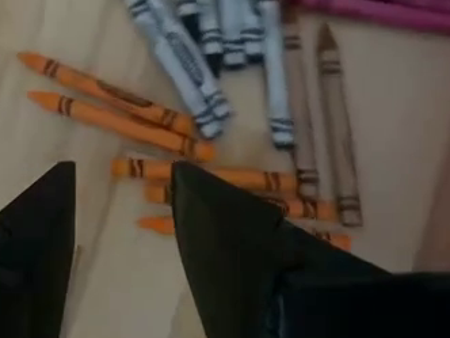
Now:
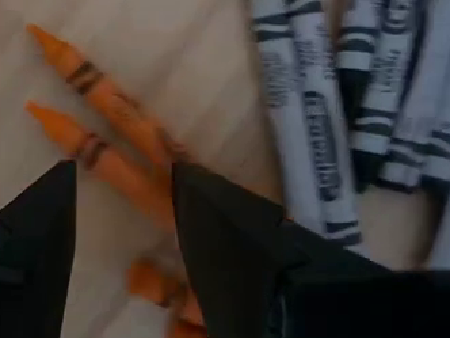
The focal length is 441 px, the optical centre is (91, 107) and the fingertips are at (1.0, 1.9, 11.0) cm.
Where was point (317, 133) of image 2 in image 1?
[180, 52]
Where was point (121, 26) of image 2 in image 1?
[62, 36]
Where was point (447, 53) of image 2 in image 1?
out of view
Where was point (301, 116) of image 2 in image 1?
[168, 46]
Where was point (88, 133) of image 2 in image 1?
[61, 97]
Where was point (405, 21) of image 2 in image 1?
out of view
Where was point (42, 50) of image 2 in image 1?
[26, 63]
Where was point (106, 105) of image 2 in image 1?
[67, 78]
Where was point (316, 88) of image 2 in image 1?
[172, 30]
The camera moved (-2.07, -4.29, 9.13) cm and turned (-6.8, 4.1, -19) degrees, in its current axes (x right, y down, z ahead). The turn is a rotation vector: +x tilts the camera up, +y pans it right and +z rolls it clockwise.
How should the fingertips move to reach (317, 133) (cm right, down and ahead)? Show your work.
Match in image 1: (180, 52)
Lens distortion: small
Corrected for the turn = (180, 52) rotated by (6.8, -4.1, 19) degrees = (171, 27)
Parallax in x = 171 − 317 = -146 px
Pixels from centre = 171 − 91 = 80 px
Depth = (focal length × move right − pixels from centre × move ahead) / parallax = (441 × (-2.07) − 80 × 9.13) / (-146) = (-912.87 − 730.4) / (-146) = -1643.27 / (-146) = 11.3 cm
Right of the camera = (x − centre x) × depth / focal length = (317 − 91) × 11.3 / 441 = 5.8 cm
Down from the camera = (y − centre y) × depth / focal length = (133 − 107) × 11.3 / 441 = 0.7 cm
From the fingertips = (right, down, depth) − fingertips = (5.8, 0.7, 11.3) − (1.0, 1.9, 11.0) = (4.8, -1.2, 0.3) cm
Between the fingers? maybe
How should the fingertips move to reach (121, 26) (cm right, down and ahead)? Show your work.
Match in image 1: (62, 36)
Lens distortion: small
Corrected for the turn = (62, 36) rotated by (6.8, -4.1, 19) degrees = (64, -30)
Parallax in x = 64 − 121 = -57 px
Pixels from centre = 64 − 91 = -27 px
Depth = (focal length × move right − pixels from centre × move ahead) / parallax = (441 × (-2.07) − (-27) × 9.13) / (-57) = (-912.87 − (-246.51)) / (-57) = -666.36 / (-57) = 11.7 cm
Right of the camera = (x − centre x) × depth / focal length = (121 − 91) × 11.7 / 441 = 0.8 cm
Down from the camera = (y − centre y) × depth / focal length = (26 − 107) × 11.7 / 441 = -2.1 cm
From the fingertips = (right, down, depth) − fingertips = (0.8, -2.1, 11.7) − (1.0, 1.9, 11.0) = (-0.2, -4.0, 0.7) cm
Between the fingers? no
